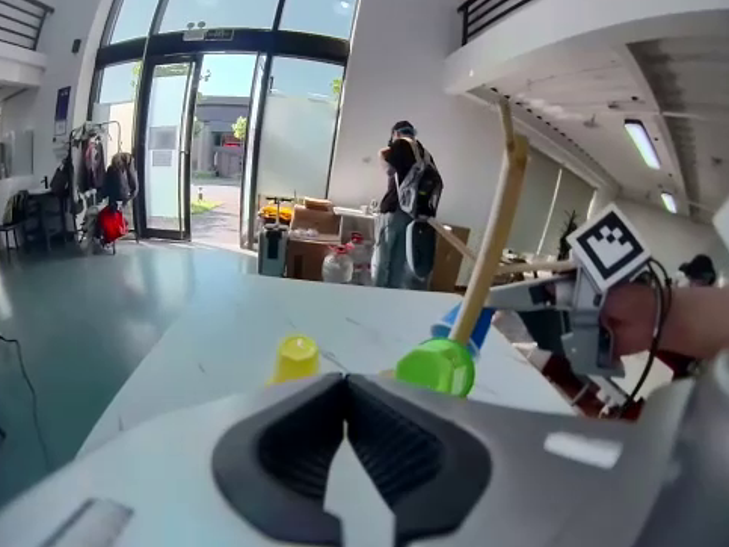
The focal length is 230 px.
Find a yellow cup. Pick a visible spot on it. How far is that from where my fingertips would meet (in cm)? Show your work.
Where the fingertips would meet: pixel (356, 366), depth ≈ 11.0 cm
Yellow cup: pixel (296, 355), depth ≈ 24.9 cm
Forward = object depth - fingertip depth = 24.9 - 11.0 = 13.9 cm
Right of the fingertips ≈ -5.9 cm
Down from the fingertips ≈ 5.6 cm
Distance = √(forward² + right² + down²) = √(13.9² + (-5.9)² + 5.6²) = 16.1 cm
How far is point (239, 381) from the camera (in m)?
0.281
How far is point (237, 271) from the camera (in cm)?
227.6
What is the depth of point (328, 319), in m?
0.458
